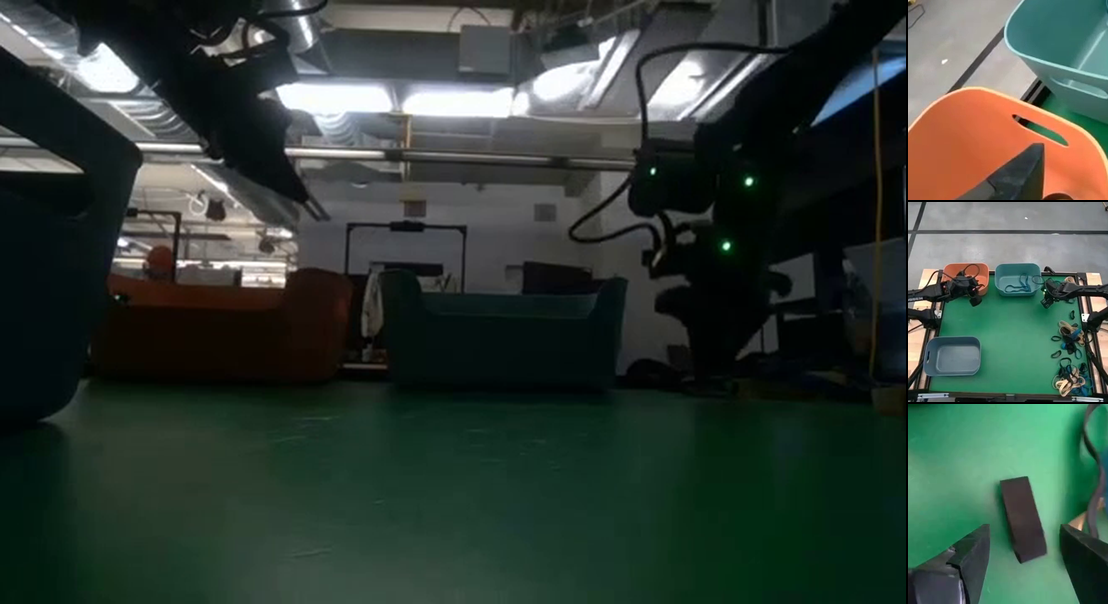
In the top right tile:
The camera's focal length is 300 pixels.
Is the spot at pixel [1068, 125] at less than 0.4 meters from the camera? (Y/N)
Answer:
Y
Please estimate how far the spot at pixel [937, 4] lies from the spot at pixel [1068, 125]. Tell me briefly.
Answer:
About 2.54 meters, straight-line.
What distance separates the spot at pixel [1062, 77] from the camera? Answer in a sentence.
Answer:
Its depth is about 0.25 meters.
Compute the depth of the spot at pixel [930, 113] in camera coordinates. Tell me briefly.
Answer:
Close to 0.28 meters.
